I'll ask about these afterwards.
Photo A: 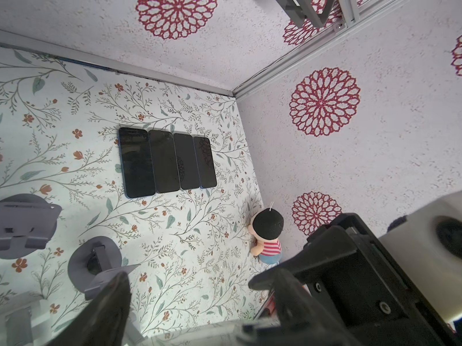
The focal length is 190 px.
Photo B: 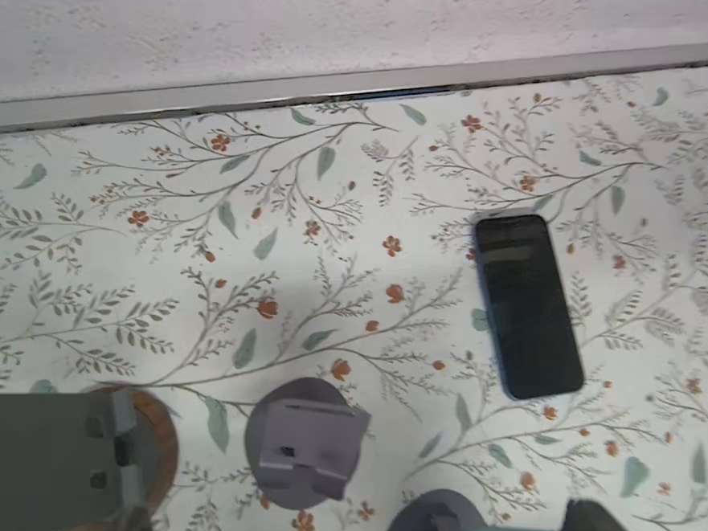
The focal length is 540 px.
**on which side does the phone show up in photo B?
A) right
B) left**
A

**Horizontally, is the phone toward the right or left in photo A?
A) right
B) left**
B

